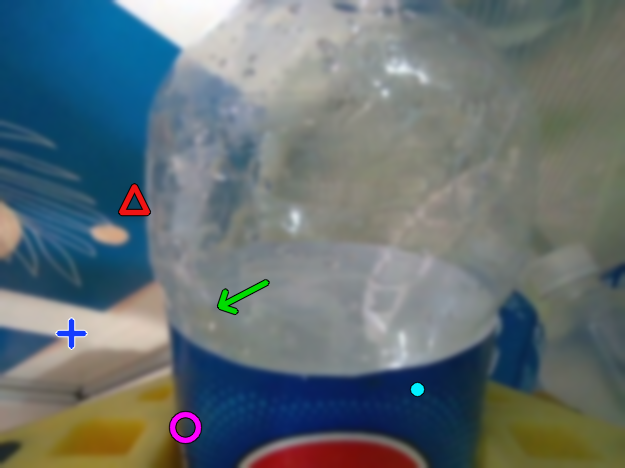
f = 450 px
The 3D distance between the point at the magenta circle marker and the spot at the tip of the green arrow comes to 1.8 cm.
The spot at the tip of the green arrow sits 6.2 cm from the camera.
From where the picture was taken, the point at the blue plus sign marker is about 65.7 cm away.
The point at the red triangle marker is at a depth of 39.1 cm.
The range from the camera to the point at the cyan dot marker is 5.5 cm.
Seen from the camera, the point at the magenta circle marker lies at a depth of 6.4 cm.
